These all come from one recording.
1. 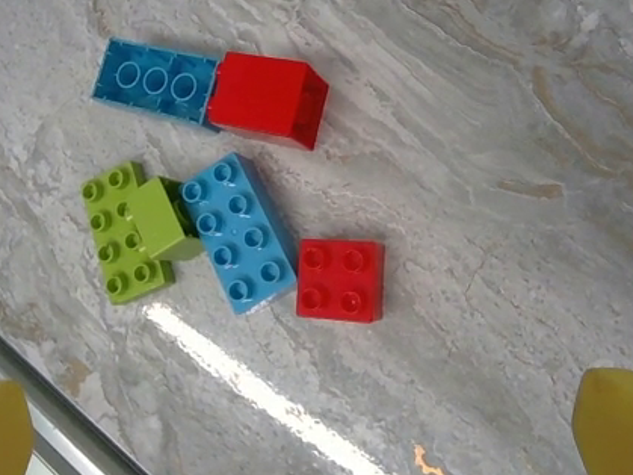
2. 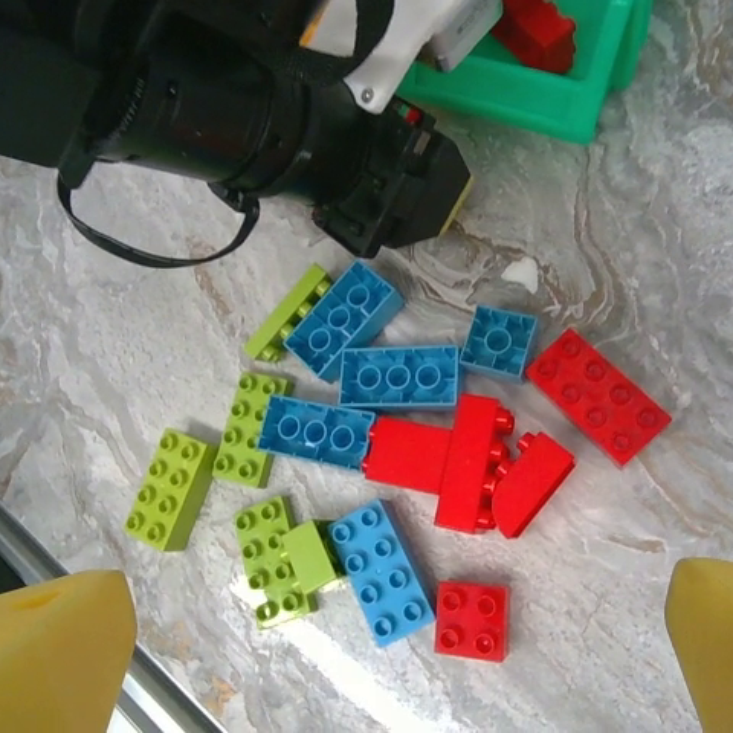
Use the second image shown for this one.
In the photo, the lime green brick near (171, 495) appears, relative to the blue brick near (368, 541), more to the left.
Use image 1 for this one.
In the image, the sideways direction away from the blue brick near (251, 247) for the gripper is right.
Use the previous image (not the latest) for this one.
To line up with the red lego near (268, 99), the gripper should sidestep left.
